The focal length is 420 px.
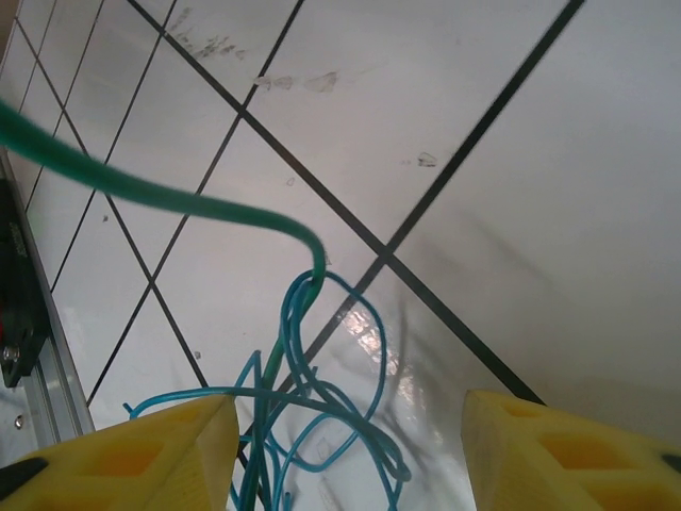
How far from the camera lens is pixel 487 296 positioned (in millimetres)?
112

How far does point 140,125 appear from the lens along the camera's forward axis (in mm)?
240

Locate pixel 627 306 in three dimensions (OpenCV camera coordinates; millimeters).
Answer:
(64, 10, 93)

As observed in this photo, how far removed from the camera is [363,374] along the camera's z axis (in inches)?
5.25

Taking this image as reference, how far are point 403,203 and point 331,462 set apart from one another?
0.286ft

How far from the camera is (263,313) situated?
164 millimetres

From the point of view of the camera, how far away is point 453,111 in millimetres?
123

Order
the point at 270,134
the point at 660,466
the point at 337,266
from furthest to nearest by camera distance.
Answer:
the point at 270,134 > the point at 337,266 > the point at 660,466

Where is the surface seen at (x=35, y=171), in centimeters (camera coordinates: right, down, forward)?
(-25.5, -7.3, 34.8)

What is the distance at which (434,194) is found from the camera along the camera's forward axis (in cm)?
12.4

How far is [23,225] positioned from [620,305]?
1.378 ft

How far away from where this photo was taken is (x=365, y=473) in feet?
0.425

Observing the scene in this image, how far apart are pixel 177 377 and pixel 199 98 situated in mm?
135

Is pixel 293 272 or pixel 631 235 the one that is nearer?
pixel 631 235

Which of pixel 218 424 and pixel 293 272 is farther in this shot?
pixel 293 272

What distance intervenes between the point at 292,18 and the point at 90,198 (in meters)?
0.189

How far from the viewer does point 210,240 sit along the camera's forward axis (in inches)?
7.44

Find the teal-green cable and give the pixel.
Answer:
(160, 197)
